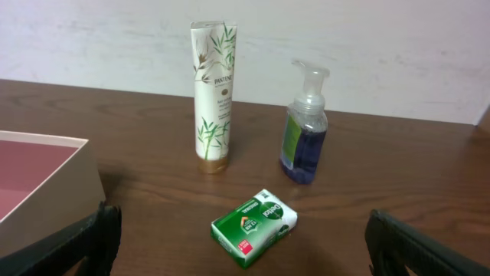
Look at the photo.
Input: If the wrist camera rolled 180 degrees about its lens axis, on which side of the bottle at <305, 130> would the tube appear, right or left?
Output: Right.
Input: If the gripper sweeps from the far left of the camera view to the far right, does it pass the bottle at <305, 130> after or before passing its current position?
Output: After.
